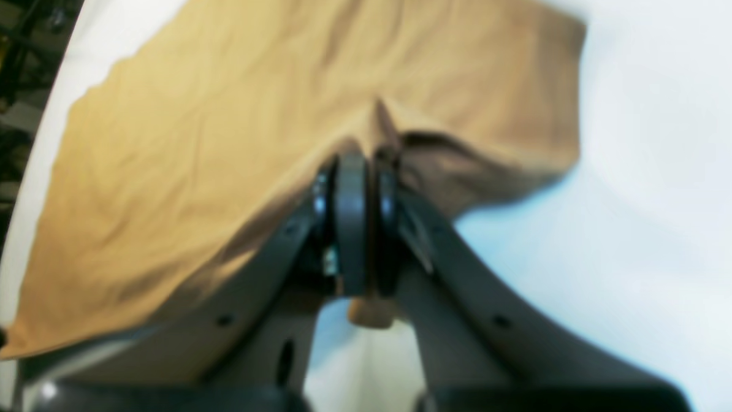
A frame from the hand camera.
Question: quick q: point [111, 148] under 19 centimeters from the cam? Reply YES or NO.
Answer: NO

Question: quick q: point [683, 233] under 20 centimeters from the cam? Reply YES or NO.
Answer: YES

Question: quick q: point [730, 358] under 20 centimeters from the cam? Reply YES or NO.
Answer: YES

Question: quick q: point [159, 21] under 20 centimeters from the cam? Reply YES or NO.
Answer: NO

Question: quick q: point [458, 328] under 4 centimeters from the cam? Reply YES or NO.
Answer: NO

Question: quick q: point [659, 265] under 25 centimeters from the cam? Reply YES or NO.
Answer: YES

